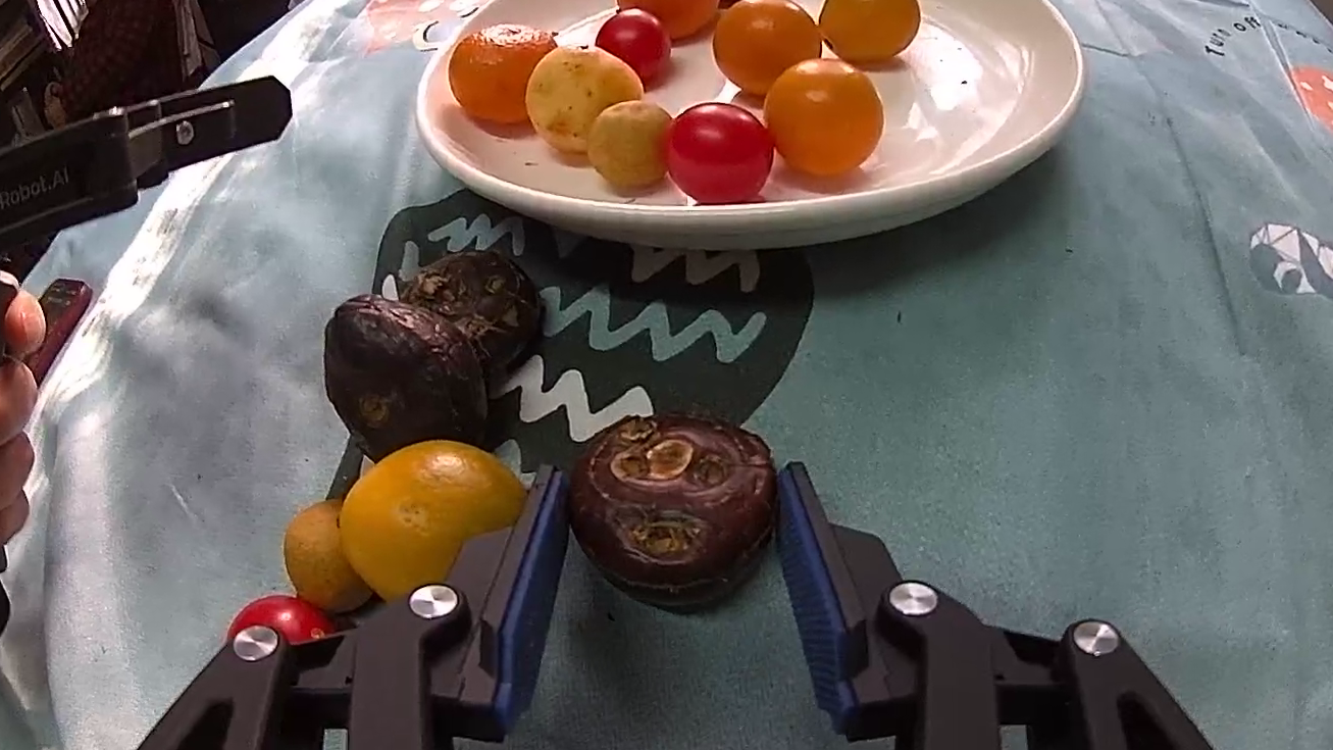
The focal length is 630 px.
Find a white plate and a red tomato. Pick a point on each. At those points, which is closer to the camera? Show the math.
White plate: pixel (981, 92), depth ≈ 20.6 cm
Red tomato: pixel (721, 152), depth ≈ 16.6 cm
Comparison: 16.6 < 20.6
Answer: red tomato
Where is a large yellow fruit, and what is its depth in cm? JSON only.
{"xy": [420, 502], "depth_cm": 10.8}
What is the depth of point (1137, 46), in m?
0.222
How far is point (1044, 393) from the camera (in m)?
0.134
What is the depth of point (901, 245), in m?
0.171
